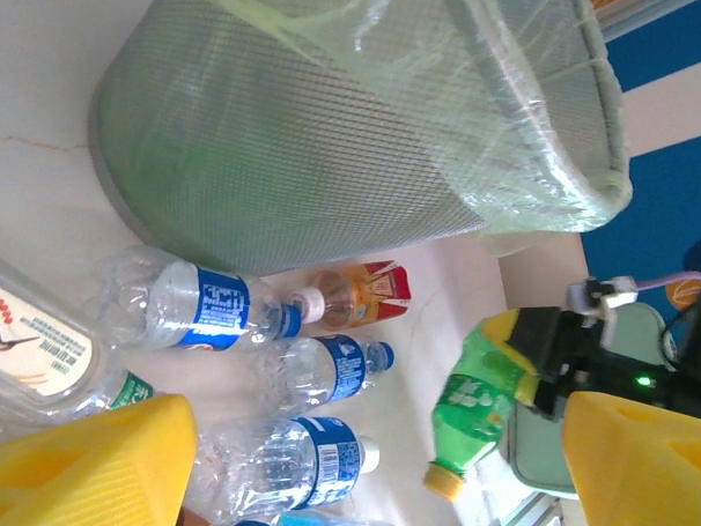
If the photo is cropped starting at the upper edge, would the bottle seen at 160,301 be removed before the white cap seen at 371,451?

yes

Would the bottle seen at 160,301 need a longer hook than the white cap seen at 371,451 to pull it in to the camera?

no

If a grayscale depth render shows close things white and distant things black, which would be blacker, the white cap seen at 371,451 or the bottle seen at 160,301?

the white cap

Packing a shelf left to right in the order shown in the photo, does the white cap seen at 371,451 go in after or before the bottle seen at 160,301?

after

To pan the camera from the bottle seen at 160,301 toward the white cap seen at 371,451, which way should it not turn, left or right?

left

